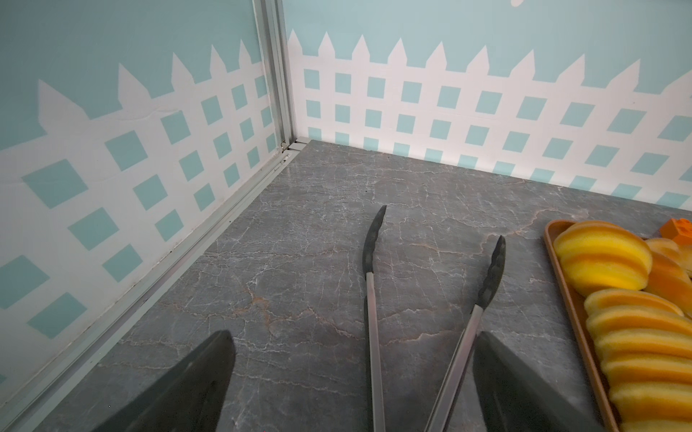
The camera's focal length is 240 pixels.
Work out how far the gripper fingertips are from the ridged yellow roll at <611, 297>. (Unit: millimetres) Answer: about 228 millimetres
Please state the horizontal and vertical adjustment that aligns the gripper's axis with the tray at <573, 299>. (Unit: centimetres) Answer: right: 21.0 centimetres, down: 8.5 centimetres
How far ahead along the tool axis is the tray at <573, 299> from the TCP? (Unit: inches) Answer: about 4.0 inches
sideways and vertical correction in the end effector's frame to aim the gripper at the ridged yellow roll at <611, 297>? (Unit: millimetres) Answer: right: 207 millimetres, down: 57 millimetres
